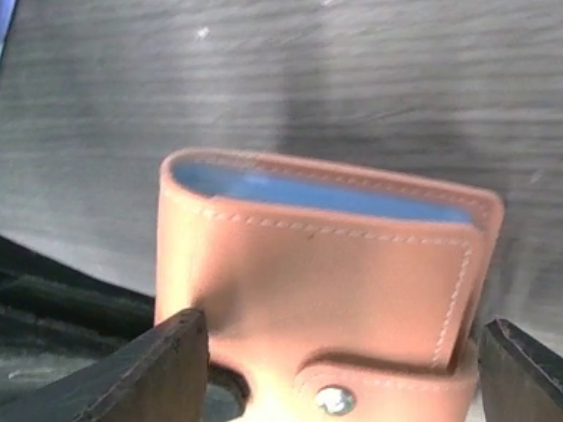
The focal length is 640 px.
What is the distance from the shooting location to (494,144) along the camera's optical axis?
0.466 feet

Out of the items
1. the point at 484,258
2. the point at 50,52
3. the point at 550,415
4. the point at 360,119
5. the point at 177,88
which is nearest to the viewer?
the point at 550,415

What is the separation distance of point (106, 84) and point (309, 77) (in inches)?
3.33

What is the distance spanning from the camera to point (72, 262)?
0.272m

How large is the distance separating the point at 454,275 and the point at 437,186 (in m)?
0.020

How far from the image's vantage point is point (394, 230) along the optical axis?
13.1cm

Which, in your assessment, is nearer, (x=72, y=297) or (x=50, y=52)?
(x=72, y=297)

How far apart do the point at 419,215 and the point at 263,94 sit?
6.8 centimetres

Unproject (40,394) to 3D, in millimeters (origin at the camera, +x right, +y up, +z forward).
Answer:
(-36, -28, 98)

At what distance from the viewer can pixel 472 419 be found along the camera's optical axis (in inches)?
6.59

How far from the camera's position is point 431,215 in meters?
0.131

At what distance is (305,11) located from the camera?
16.5 centimetres

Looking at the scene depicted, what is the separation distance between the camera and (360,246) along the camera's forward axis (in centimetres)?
13.4

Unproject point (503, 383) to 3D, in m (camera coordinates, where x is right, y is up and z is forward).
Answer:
(0.044, -0.034, 0.119)

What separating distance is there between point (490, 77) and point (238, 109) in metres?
0.077

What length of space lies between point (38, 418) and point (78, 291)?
0.272 feet

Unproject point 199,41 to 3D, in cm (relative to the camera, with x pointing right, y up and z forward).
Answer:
(-2.3, 4.8, 19.1)

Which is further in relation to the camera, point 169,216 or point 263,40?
point 263,40

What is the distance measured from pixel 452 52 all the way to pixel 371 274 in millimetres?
53

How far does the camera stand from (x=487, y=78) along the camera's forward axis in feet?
0.456

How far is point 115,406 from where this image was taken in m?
0.093

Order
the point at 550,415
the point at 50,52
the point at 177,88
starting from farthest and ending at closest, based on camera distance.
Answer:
1. the point at 50,52
2. the point at 177,88
3. the point at 550,415

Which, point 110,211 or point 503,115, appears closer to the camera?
point 503,115
